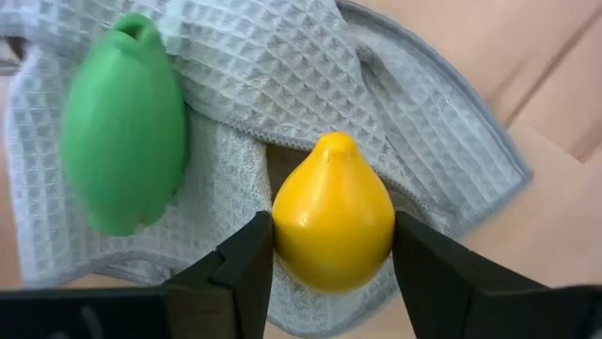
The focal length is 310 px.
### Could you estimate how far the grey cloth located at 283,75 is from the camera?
0.134 m

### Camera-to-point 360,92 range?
0.142 m

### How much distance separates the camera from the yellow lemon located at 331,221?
0.088 m

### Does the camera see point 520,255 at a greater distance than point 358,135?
yes

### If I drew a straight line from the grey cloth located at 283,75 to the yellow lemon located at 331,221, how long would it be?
0.074 m

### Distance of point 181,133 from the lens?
0.134 m

